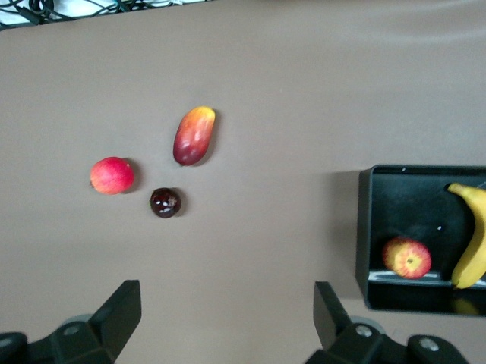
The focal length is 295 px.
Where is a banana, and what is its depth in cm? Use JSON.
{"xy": [474, 242], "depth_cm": 52.7}
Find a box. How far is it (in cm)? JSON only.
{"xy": [363, 227], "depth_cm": 50.8}
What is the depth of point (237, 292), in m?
0.610
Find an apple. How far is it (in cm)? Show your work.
Pixel: (407, 257)
Opposite edges: (400, 275), (414, 241)
Apparent span = sqrt((414 - 400)^2 + (275 - 241)^2) = 37 px
Physical span: about 6.5 cm
Depth = focal length * physical span / apparent span = 295 * 6.5 / 37 = 51.8 cm
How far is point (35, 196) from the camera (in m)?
0.653
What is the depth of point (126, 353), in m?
0.650
